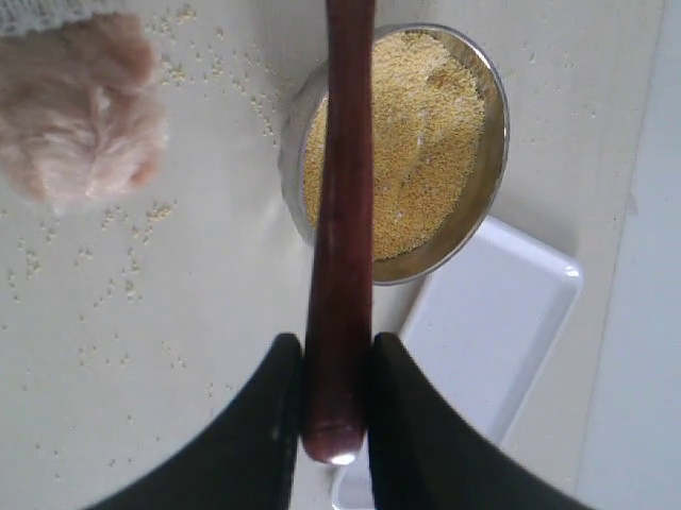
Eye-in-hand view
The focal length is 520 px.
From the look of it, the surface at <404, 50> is 26.6 cm from the camera.
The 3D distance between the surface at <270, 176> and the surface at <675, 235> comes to 38.9 cm.
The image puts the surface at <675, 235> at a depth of 48.1 cm.
